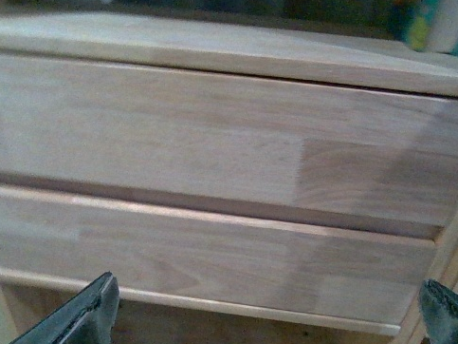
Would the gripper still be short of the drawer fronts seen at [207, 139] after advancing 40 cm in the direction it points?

no

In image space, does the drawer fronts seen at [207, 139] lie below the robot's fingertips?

No.

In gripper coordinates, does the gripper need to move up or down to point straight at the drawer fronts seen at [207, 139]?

For pointing at the drawer fronts seen at [207, 139], the required vertical shift in the gripper's own frame is down.

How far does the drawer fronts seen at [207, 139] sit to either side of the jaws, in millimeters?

The left/right gap between the gripper fingers and the drawer fronts seen at [207, 139] measures 35 mm left.

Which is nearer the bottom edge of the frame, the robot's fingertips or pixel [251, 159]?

The robot's fingertips are closer to the bottom edge than pixel [251, 159].

